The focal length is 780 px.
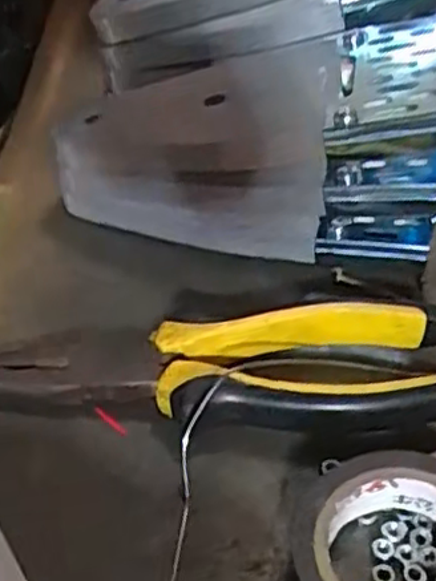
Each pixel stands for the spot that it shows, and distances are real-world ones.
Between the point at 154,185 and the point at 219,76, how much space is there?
54 mm

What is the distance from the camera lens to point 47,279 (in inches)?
12.53

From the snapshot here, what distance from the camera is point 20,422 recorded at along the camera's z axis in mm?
267

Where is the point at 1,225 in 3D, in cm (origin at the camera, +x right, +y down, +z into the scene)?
(-9.2, -2.7, 34.2)

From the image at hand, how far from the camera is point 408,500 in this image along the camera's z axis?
23.6 cm

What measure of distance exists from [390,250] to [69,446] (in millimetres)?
142

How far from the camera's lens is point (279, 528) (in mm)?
240

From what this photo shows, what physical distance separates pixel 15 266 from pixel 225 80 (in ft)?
0.371

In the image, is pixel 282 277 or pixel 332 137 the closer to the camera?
pixel 332 137

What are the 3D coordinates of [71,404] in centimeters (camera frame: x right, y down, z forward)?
(-5.0, 3.9, 26.9)

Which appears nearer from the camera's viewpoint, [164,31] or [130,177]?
[130,177]

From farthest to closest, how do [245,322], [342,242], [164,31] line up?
[164,31]
[342,242]
[245,322]

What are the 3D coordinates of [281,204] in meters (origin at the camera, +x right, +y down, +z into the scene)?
(0.024, -0.032, 0.303)

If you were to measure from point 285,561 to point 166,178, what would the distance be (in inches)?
5.92

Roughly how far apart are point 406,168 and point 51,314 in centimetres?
14.5

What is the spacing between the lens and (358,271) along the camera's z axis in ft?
1.044

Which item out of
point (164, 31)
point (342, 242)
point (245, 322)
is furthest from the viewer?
point (164, 31)

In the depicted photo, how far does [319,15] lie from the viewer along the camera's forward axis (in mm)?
357

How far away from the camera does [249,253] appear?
323 mm

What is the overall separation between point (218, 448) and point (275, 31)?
0.187 metres

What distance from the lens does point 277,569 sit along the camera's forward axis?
9.05 inches

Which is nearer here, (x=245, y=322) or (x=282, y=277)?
(x=245, y=322)

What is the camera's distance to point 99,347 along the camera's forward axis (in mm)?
282
